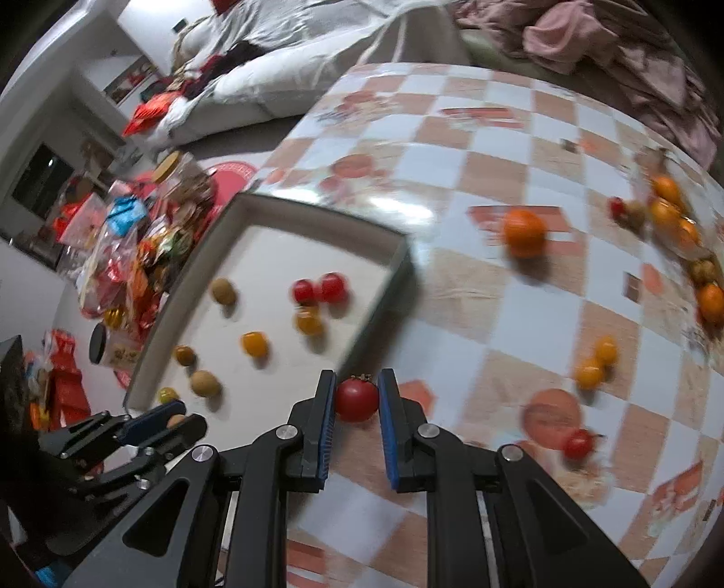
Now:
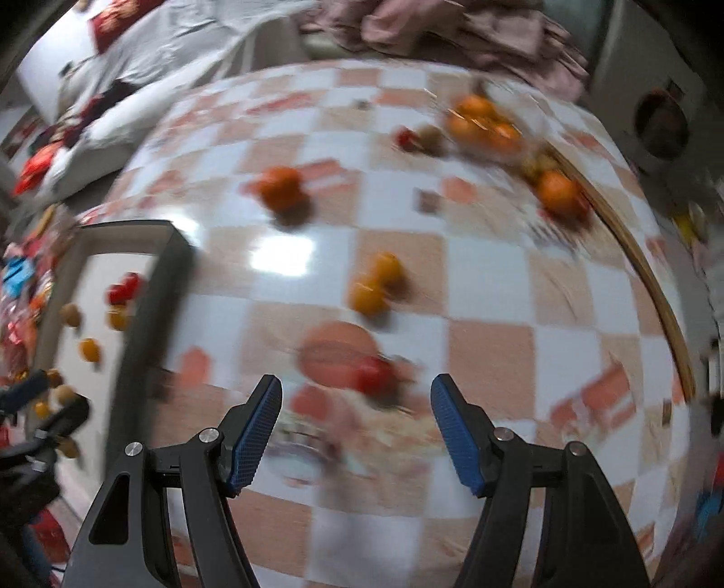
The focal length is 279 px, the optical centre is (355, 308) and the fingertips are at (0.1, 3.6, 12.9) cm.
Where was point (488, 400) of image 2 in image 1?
[629, 472]
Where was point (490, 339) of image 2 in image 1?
[645, 425]
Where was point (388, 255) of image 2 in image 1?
[609, 338]
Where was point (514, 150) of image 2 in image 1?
[692, 250]
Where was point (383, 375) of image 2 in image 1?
[583, 445]
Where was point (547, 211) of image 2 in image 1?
[700, 314]
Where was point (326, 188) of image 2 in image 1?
[558, 244]
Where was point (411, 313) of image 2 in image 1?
[608, 393]
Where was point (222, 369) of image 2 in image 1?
[444, 410]
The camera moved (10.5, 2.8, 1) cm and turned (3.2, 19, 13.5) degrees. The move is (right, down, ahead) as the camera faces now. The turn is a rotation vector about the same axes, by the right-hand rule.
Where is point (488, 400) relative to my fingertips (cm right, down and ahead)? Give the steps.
In image 1: (629, 472)
Lens distortion: too large to triangulate
Depth ≈ 14.8 cm
Right of the camera ≈ 8.0 cm
Down from the camera ≈ 5.5 cm
From the fingertips = (right, down, depth) − fingertips = (8.0, 5.5, 14.8) − (0.1, 3.6, 12.9) = (7.9, 1.9, 1.9) cm
If I closed now, would that point be between the fingertips? no
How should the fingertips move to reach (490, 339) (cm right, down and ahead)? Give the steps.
In image 1: (645, 425)
Lens distortion: too large to triangulate
Depth ≈ 16.1 cm
Right of the camera ≈ 8.5 cm
Down from the camera ≈ 2.0 cm
From the fingertips = (right, down, depth) − fingertips = (8.5, 2.0, 16.1) − (0.1, 3.6, 12.9) = (8.4, -1.6, 3.2) cm
If I closed now, would that point be between the fingertips? no
